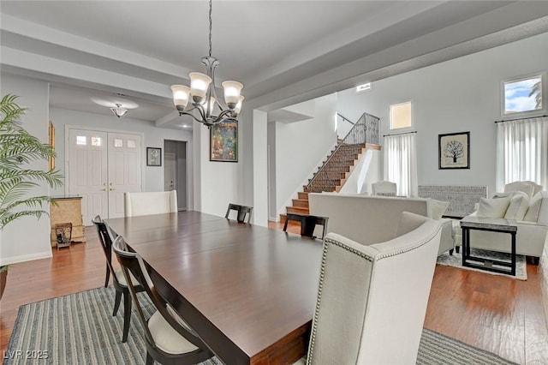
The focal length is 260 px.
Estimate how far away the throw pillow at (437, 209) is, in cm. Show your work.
Edge pixels: (438, 199), (438, 219)
Real size ≈ 25.3 cm
Size in the image = 219 − 199 = 20 px
Distance = focal length × real size ÷ size in the image = 260 × 25.3 ÷ 20 = 328.9 cm
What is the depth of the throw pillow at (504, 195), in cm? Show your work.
Edge pixels: (492, 196), (513, 194)
Real size ≈ 36.1 cm
Size in the image = √((513 − 492)² + (196 − 194)²) = 21 px
Distance = focal length × real size ÷ size in the image = 260 × 36.1 ÷ 21 = 447.0 cm
